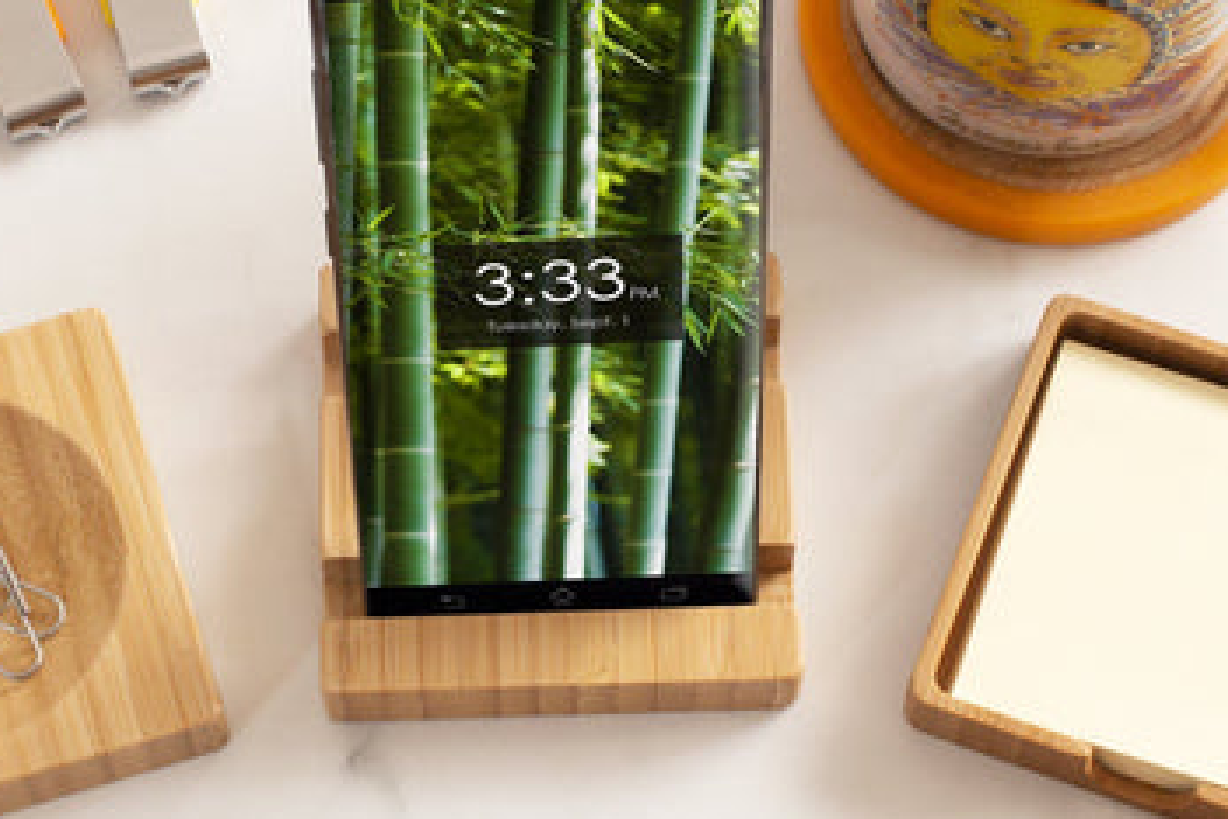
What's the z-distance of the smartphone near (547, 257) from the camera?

~62.1 cm

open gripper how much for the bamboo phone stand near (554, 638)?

~8.7 cm

